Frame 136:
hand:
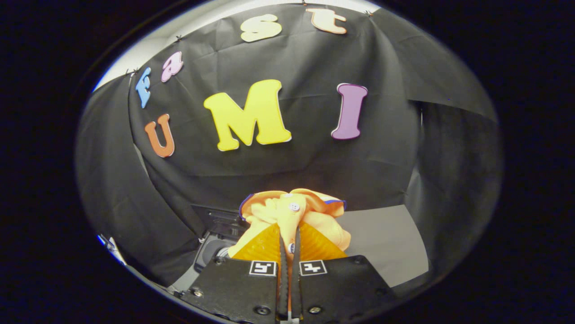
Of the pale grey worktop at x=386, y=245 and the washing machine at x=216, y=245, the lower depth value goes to the pale grey worktop.
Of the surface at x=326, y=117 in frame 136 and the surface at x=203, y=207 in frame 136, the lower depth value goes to the surface at x=203, y=207 in frame 136.
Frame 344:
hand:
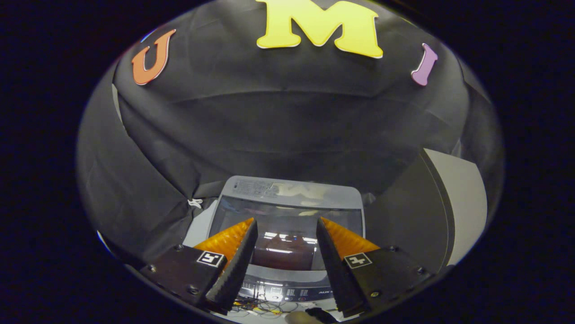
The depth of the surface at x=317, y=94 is 0.309 m.
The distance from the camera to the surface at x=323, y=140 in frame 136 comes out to 0.627 m.
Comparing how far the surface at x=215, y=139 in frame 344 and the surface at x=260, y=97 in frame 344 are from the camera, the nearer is the surface at x=260, y=97 in frame 344.
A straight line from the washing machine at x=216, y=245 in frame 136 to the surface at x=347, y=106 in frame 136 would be 0.943 m long.
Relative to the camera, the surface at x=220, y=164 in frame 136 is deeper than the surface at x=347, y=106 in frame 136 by 0.179 m.
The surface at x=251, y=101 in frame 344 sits 0.322 m from the camera.
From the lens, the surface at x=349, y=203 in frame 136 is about 0.790 m away.
